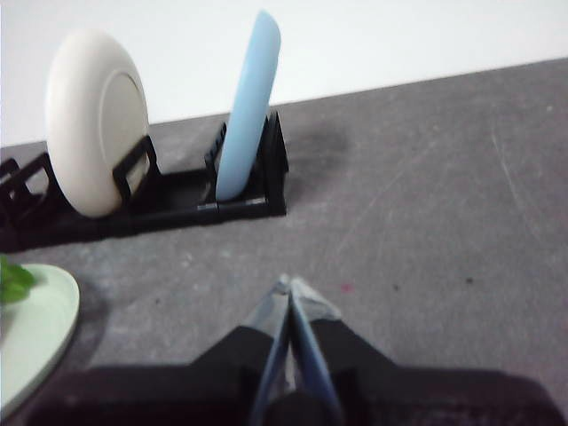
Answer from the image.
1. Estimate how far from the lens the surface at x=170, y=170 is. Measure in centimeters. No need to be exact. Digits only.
58
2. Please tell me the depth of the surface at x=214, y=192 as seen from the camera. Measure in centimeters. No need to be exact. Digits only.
43
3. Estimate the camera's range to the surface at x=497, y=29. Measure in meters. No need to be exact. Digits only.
0.68
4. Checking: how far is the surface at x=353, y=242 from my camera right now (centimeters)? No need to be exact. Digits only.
36
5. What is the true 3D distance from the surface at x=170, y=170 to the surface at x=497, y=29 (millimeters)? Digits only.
590
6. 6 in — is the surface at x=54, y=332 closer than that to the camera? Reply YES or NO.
NO
